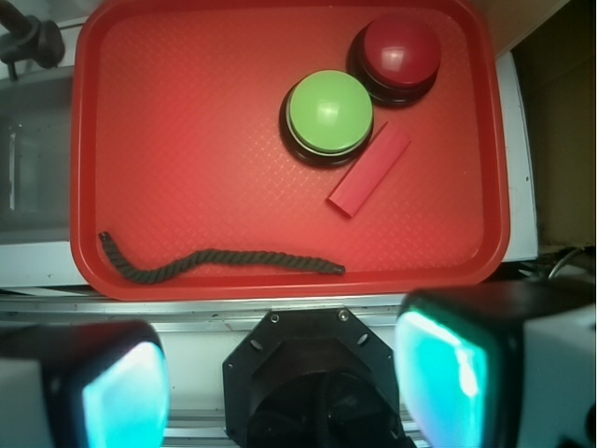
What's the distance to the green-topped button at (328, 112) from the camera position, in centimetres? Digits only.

27.2

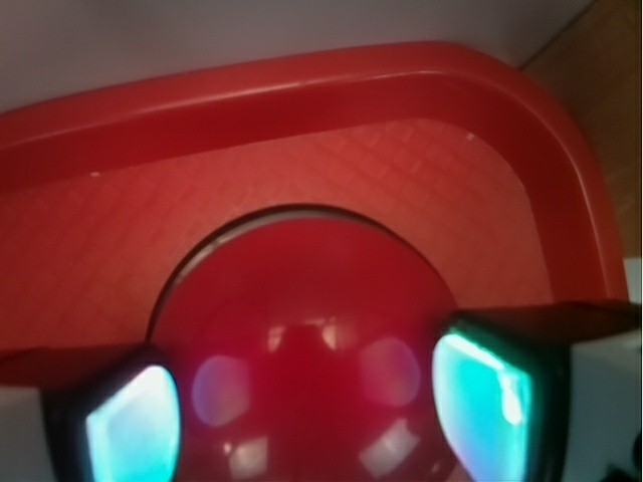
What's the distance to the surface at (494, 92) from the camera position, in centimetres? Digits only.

9.8

